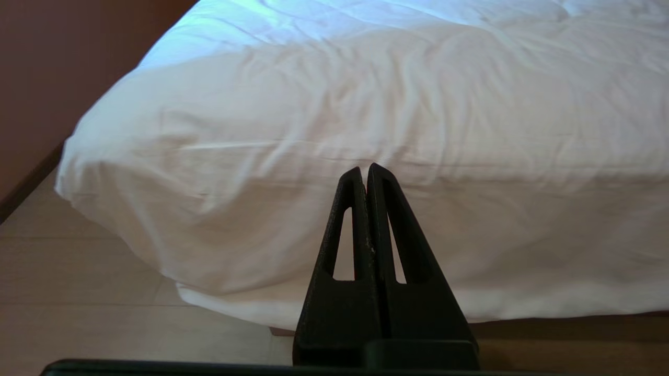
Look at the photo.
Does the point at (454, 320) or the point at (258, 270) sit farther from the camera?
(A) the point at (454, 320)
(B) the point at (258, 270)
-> B
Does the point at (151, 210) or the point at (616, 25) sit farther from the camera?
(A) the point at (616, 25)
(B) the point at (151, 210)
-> A
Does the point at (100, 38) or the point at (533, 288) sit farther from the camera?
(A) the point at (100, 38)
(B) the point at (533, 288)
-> A
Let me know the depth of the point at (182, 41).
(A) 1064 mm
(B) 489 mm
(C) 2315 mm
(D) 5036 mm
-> B
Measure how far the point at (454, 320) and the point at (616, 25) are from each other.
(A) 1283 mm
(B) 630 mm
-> B
